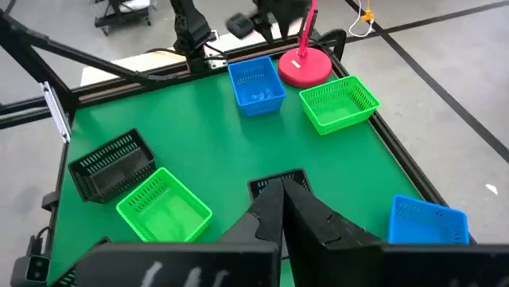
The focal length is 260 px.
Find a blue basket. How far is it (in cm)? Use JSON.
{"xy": [258, 90], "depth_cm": 69.1}
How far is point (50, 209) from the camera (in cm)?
55.5
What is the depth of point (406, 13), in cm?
233.0
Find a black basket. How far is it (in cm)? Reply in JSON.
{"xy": [112, 170], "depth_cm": 57.8}
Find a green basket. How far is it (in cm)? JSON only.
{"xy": [339, 103], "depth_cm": 64.2}
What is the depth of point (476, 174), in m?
1.399
